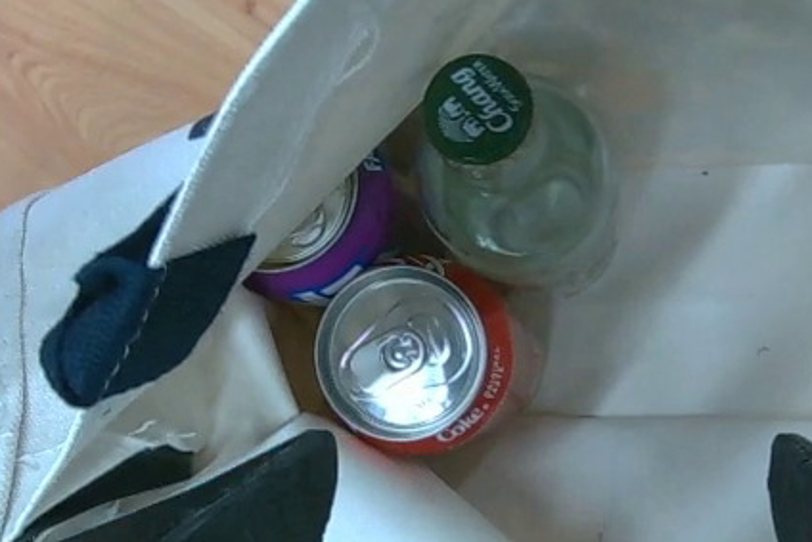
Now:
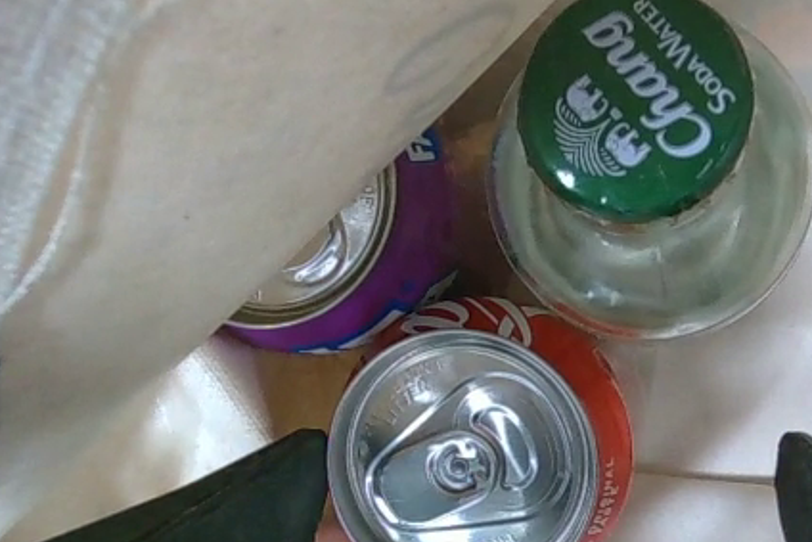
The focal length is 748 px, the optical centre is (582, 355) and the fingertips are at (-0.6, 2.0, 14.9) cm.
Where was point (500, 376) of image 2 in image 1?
[425, 295]
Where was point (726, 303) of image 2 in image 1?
[564, 246]
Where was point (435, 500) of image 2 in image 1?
[383, 375]
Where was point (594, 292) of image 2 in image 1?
[480, 236]
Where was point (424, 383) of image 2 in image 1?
[376, 303]
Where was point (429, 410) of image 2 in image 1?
[380, 319]
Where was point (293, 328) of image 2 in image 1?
[290, 273]
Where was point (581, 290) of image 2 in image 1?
[472, 236]
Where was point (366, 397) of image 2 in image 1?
[340, 315]
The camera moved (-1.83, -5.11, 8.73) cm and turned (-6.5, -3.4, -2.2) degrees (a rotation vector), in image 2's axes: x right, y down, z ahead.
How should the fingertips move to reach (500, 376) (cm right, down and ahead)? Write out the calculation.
Match in image 1: (425, 295)
Lens distortion: small
Without the rotation = (425, 295) rotated by (6.5, 3.4, 2.2) degrees = (473, 204)
Shift in y = 204 − 376 = -172 px
Pixels from centre = 204 − 355 = -151 px
Depth = (focal length × move down − pixels from centre × move ahead) ÷ shift = (748 × (-5.11) − (-151) × 8.73) ÷ (-172) = (-3822.28 − (-1318.23)) ÷ (-172) = -2504.05 ÷ (-172) = 14.6 cm
Right of the camera = (x − centre x) × depth ÷ focal length = (500 − 582) × 14.6 ÷ 748 = -1.6 cm
Down from the camera = (y − centre y) × depth ÷ focal length = (376 − 355) × 14.6 ÷ 748 = 0.4 cm
Offset = (right, down, depth) − fingertips = (-1.6, 0.4, 14.6) − (-0.6, 2.0, 14.9) = (-1.0, -1.6, -0.3) cm
Between the fingers? maybe
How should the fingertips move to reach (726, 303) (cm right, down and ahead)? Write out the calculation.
Match in image 1: (564, 246)
Lens distortion: small
Without the rotation = (564, 246) rotated by (6.5, 3.4, 2.2) degrees = (614, 158)
Shift in y = 158 − 303 = -145 px
Pixels from centre = 158 − 355 = -197 px
Depth = (focal length × move down − pixels from centre × move ahead) ÷ shift = (748 × (-5.11) − (-197) × 8.73) ÷ (-145) = (-3822.28 − (-1719.81)) ÷ (-145) = -2102.47 ÷ (-145) = 14.5 cm
Right of the camera = (x − centre x) × depth ÷ focal length = (726 − 582) × 14.5 ÷ 748 = 2.8 cm
Down from the camera = (y − centre y) × depth ÷ focal length = (303 − 355) × 14.5 ÷ 748 = -1.0 cm
Offset = (right, down, depth) − fingertips = (2.8, -1.0, 14.5) − (-0.6, 2.0, 14.9) = (3.4, -3.0, -0.4) cm
Between the fingers? no
